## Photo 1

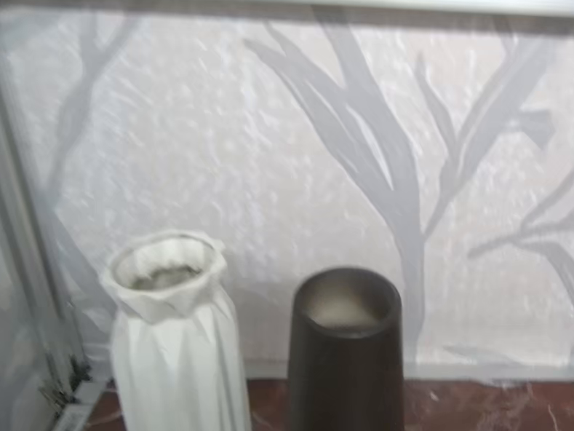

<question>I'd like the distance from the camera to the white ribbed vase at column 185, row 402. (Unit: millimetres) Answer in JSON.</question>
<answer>{"estimate_mm": 327}</answer>
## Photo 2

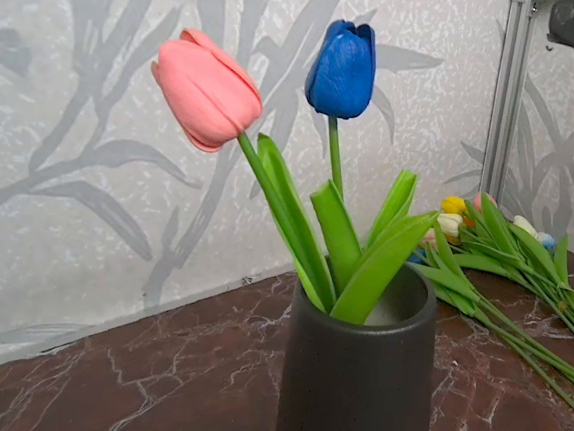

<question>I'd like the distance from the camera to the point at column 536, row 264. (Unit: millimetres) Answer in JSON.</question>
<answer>{"estimate_mm": 617}</answer>
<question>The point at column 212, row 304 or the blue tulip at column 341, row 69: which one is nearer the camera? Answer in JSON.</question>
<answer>{"estimate": "blue tulip at column 341, row 69"}</answer>
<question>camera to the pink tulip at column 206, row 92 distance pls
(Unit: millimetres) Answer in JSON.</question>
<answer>{"estimate_mm": 209}</answer>
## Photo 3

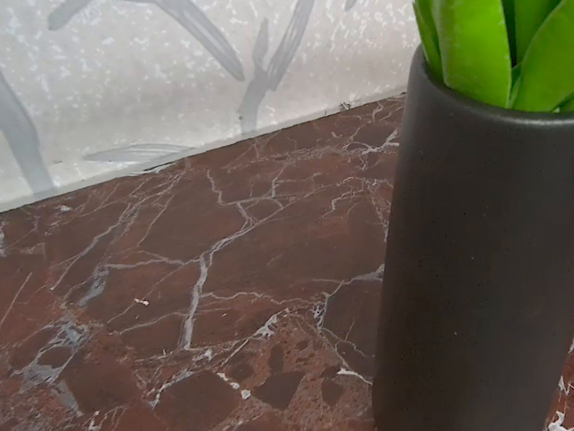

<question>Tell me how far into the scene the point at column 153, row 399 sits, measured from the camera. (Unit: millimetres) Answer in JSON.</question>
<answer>{"estimate_mm": 331}</answer>
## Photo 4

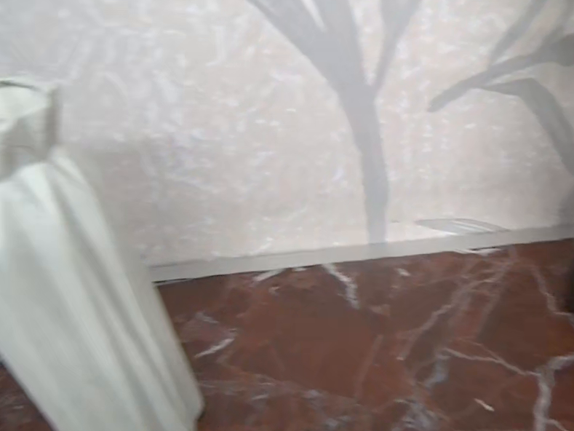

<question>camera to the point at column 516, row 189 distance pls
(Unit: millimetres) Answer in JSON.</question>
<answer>{"estimate_mm": 469}</answer>
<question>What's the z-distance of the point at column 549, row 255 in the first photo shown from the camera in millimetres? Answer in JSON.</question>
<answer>{"estimate_mm": 497}</answer>
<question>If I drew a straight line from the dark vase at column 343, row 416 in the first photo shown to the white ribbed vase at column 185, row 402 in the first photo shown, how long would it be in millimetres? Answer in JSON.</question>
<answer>{"estimate_mm": 100}</answer>
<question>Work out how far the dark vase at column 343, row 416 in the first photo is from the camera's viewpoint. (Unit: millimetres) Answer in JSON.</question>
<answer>{"estimate_mm": 325}</answer>
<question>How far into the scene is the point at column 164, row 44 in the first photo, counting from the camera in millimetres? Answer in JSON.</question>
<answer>{"estimate_mm": 456}</answer>
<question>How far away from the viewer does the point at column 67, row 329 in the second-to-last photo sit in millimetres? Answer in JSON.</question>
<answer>{"estimate_mm": 382}</answer>
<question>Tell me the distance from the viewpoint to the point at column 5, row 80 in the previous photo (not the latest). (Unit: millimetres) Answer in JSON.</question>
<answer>{"estimate_mm": 470}</answer>
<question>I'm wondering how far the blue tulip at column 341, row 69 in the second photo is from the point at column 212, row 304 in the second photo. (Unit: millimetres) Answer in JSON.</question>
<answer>{"estimate_mm": 426}</answer>
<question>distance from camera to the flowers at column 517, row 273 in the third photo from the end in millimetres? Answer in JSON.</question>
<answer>{"estimate_mm": 622}</answer>
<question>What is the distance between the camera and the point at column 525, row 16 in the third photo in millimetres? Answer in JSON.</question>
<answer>{"estimate_mm": 129}</answer>
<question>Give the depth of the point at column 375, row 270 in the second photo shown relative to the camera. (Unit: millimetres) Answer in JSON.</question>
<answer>{"estimate_mm": 221}</answer>
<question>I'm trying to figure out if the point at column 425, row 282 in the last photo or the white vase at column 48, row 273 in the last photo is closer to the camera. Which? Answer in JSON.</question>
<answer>{"estimate": "white vase at column 48, row 273 in the last photo"}</answer>
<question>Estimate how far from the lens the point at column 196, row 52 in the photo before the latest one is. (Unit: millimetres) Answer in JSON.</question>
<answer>{"estimate_mm": 508}</answer>
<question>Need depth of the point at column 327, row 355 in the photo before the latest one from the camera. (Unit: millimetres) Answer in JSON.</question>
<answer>{"estimate_mm": 331}</answer>
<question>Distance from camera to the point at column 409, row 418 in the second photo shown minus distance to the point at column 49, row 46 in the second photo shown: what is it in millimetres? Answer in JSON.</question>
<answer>{"estimate_mm": -254}</answer>
